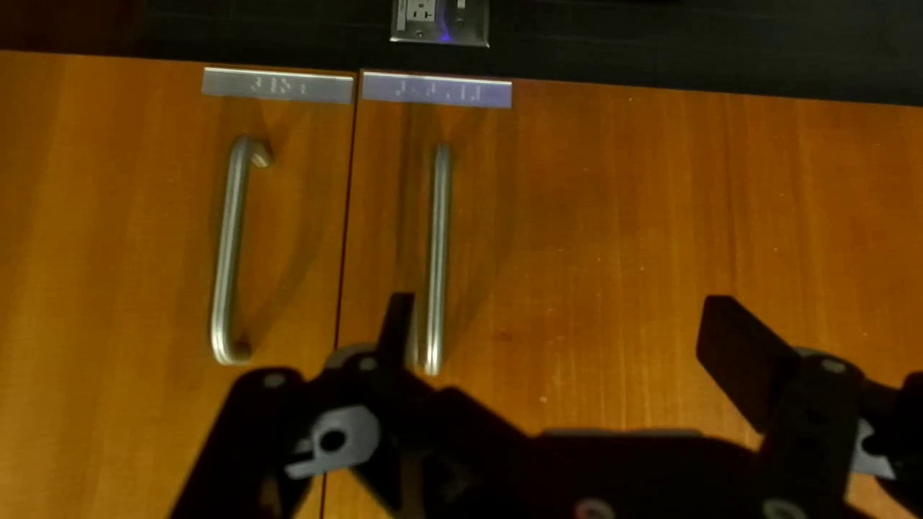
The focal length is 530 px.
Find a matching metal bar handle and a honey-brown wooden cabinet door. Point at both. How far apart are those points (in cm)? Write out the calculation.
Matching metal bar handle: pixel (228, 252), depth ≈ 22.0 cm
Honey-brown wooden cabinet door: pixel (620, 238), depth ≈ 26.0 cm
Offset across the image ≈ 17.5 cm
Depth offset = 26.0 - 22.0 = 4.0 cm
Distance = sqrt(offset across the image^2 + depth offset^2) = sqrt(17.5^2 + 4.0^2) = 18.0 cm
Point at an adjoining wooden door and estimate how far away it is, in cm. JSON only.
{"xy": [108, 216], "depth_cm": 25.4}
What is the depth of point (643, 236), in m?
0.261
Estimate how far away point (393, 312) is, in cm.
14.1
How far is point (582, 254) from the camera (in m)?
0.258
